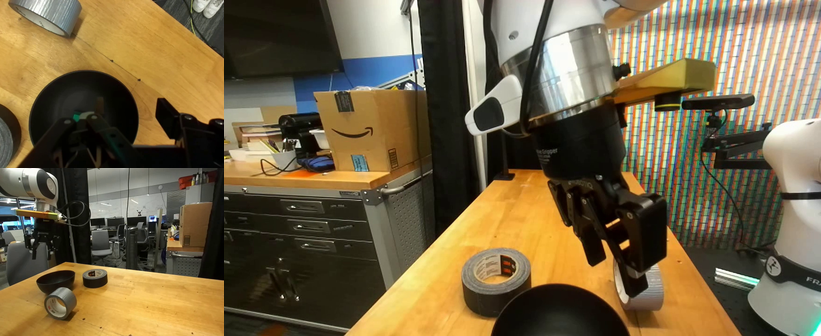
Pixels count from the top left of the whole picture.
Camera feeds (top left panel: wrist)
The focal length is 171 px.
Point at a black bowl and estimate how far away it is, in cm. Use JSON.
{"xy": [87, 81], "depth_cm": 30.4}
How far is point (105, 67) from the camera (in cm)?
33.3
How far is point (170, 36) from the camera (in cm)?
35.1
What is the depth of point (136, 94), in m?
0.348
